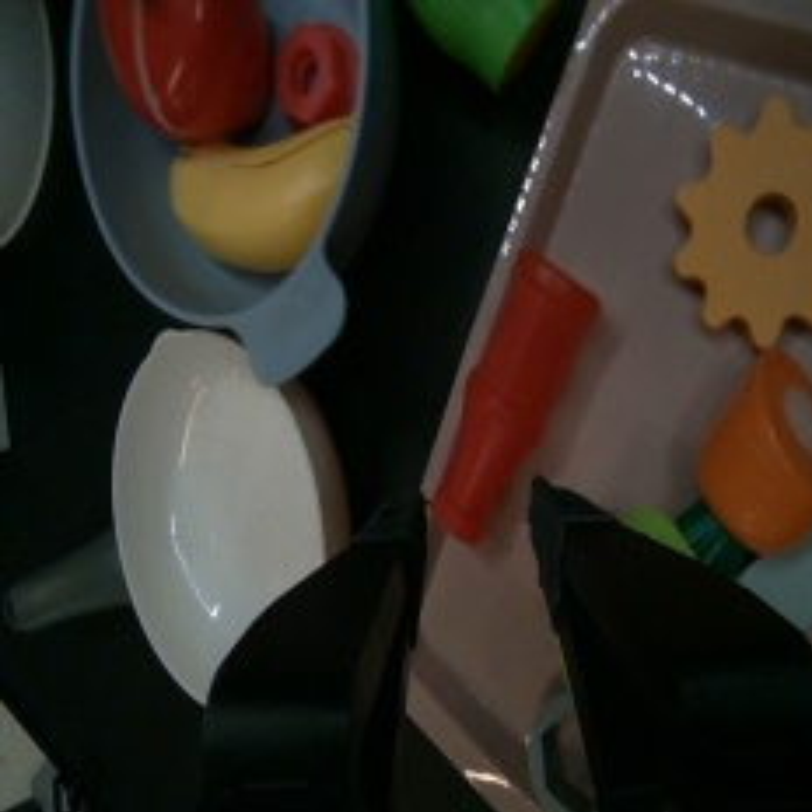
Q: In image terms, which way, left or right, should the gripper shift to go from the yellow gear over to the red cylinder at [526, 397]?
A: left
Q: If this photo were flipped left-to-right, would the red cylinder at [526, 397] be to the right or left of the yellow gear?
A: right
